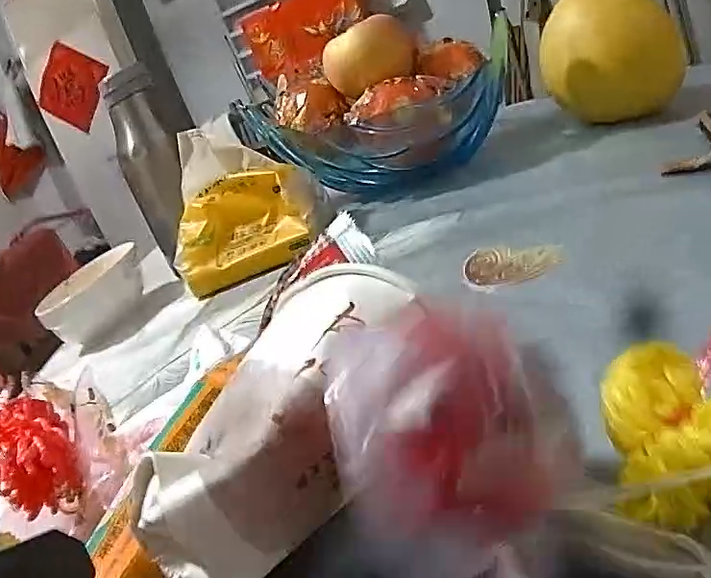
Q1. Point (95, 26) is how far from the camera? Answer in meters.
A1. Its depth is about 2.096m.

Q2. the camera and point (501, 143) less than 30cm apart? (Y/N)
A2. N.

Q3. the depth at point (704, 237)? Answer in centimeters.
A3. It's roughly 25.5cm from the lens.

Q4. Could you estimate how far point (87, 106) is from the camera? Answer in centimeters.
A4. Estimated at 228.0cm.

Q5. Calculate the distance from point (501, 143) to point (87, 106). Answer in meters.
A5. They're about 2.284m apart.

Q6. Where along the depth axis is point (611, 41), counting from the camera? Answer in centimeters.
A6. Estimated at 41.6cm.

